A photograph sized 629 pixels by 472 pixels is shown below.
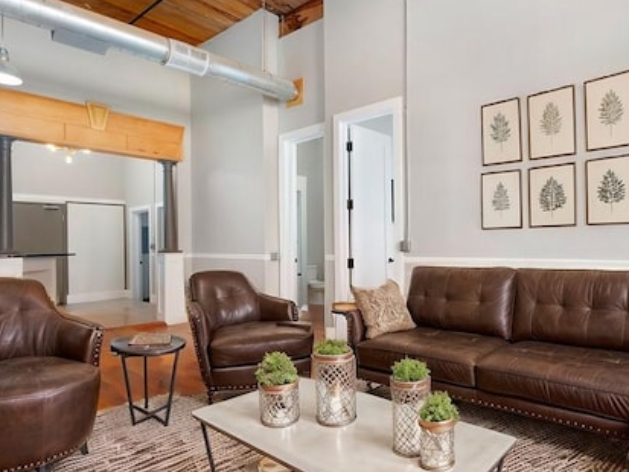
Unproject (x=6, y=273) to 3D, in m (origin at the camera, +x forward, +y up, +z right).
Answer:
(5.24, -0.39, -3.30)

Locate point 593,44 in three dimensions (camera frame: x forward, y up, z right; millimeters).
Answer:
(2961, 1325, 1934)

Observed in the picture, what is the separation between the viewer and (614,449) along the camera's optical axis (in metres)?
2.37

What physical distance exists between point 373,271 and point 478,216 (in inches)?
62.8

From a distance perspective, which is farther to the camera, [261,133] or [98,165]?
[98,165]

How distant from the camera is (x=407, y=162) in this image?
13.5 ft

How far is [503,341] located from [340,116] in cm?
280

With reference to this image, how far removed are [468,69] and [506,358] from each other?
2.37 m

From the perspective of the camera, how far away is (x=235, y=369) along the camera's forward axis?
10.4 feet

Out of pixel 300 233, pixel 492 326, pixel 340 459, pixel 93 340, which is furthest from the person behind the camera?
pixel 300 233

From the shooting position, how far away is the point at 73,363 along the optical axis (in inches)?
101

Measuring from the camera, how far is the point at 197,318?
322cm

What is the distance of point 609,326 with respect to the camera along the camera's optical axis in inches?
102

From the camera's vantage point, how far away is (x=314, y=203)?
806 cm

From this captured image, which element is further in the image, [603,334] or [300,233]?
[300,233]

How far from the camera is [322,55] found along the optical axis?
526cm

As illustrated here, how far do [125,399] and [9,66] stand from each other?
312 centimetres

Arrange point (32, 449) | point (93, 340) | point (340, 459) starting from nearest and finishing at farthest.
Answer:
point (340, 459)
point (32, 449)
point (93, 340)

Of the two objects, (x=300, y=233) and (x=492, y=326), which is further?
(x=300, y=233)

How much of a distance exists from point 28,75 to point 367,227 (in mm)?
4355

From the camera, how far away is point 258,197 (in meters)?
5.80

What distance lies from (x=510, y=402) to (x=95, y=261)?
8777 mm

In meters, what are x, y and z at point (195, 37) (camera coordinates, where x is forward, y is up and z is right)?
(6.51, 2.85, -1.68)
